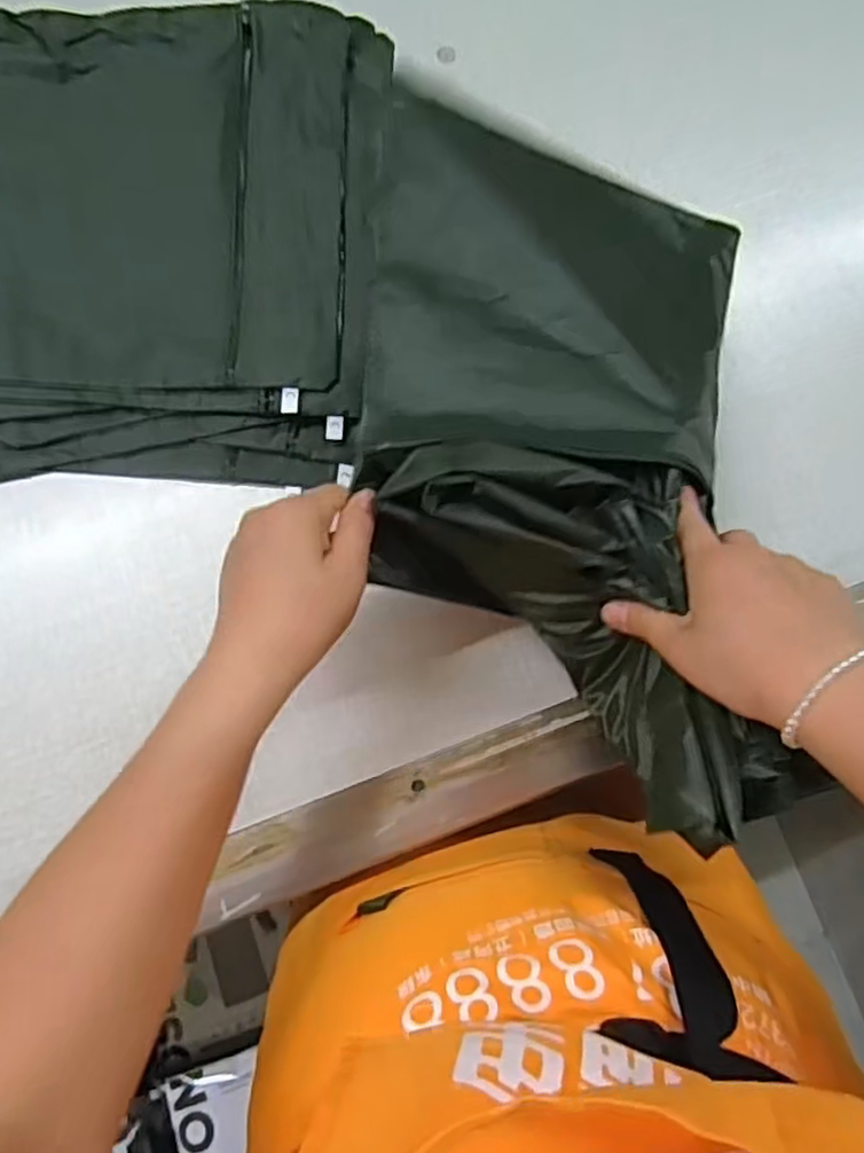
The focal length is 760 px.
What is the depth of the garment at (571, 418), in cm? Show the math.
Endpoints: (400, 80), (723, 844)
Physical size ≈ 47.1 cm
Apparent size = √((723 - 400)² + (844 - 80)²) = 829 px
Distance from the camera = focal length · physical size / apparent size = 760 · 47.1 / 829 = 43.2 cm
